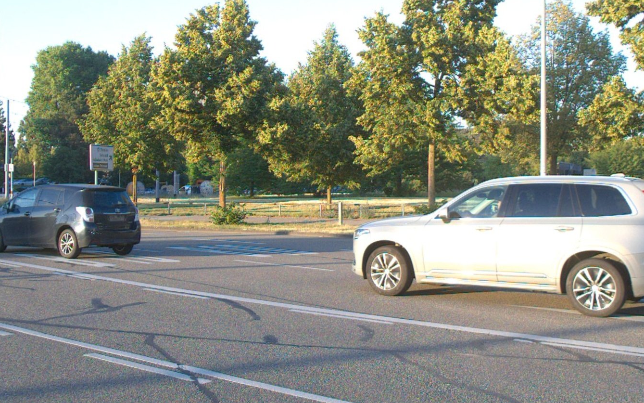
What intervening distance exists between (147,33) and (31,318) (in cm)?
3847

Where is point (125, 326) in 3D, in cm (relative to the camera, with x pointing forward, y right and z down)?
(868, -221, 134)

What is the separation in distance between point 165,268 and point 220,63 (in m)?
19.0

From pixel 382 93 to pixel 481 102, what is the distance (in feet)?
10.9

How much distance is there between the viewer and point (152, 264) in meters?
16.1

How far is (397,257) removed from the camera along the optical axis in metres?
11.7

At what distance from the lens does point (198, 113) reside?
32083mm

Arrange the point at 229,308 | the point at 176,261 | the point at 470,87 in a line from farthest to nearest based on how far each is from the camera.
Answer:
1. the point at 470,87
2. the point at 176,261
3. the point at 229,308

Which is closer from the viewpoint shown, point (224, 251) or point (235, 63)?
point (224, 251)

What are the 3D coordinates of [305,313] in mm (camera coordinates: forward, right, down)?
(9833, -217, 1348)

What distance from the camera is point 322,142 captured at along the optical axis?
39948mm

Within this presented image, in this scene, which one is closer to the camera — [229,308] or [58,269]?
[229,308]

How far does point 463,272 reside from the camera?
11.1 m

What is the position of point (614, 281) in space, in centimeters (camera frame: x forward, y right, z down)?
(1002, 369, 96)

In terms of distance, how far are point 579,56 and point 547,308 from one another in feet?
76.2

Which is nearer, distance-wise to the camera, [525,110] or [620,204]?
[620,204]

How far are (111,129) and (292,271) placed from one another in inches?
1352

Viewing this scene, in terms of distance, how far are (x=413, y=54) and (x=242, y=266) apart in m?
12.4

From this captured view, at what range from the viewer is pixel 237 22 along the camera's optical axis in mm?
32781

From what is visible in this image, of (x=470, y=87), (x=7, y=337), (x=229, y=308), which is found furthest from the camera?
(x=470, y=87)

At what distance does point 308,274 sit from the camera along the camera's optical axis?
47.3ft

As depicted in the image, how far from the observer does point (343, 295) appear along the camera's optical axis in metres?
11.6

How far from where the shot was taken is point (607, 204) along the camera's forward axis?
1025 centimetres
